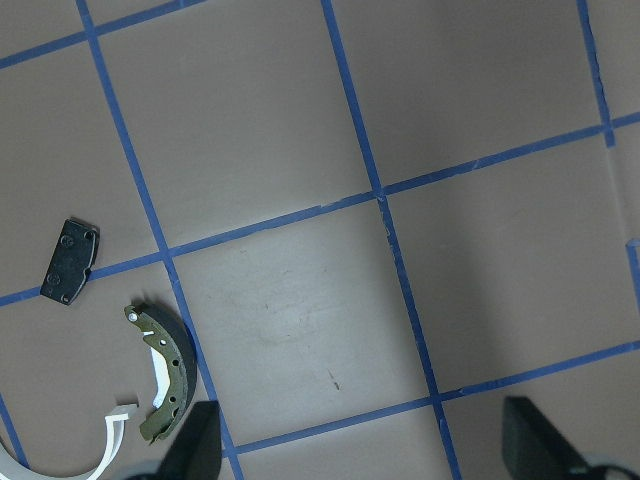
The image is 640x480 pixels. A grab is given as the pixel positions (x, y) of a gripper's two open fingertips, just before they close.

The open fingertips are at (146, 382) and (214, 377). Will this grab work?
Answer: Yes

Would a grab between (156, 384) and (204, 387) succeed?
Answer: Yes

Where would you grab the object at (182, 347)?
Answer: [[158, 372], [203, 370]]

